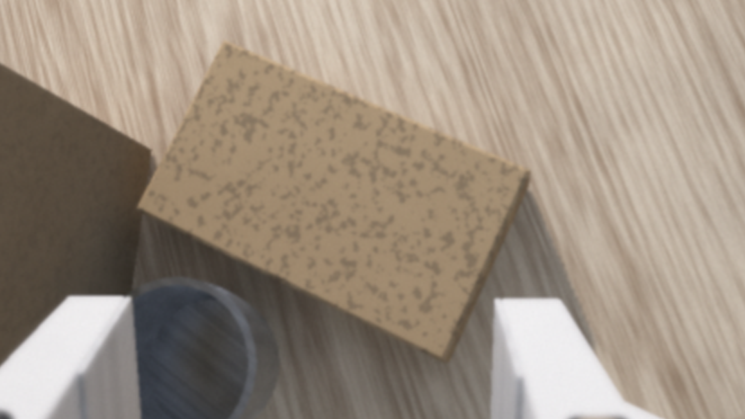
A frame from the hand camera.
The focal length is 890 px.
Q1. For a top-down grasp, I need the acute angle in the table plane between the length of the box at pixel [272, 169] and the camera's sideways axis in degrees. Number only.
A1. 26

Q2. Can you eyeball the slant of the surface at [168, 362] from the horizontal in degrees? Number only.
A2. 0

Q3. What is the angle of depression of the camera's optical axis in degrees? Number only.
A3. 77

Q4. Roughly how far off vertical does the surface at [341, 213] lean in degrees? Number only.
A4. 90

